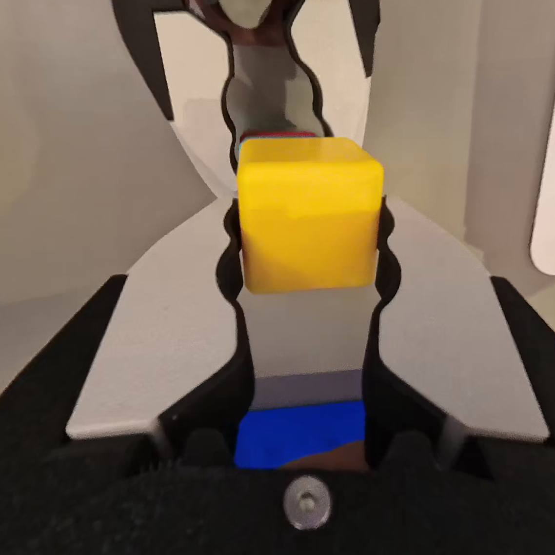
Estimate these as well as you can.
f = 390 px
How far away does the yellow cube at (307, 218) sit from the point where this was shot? 11.3 centimetres
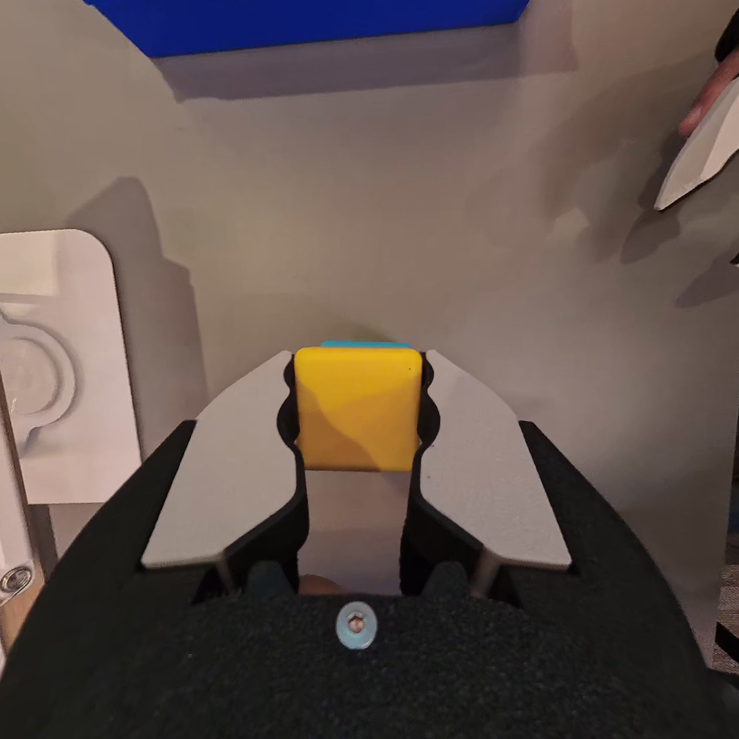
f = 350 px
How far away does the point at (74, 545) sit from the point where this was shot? 6.1 centimetres
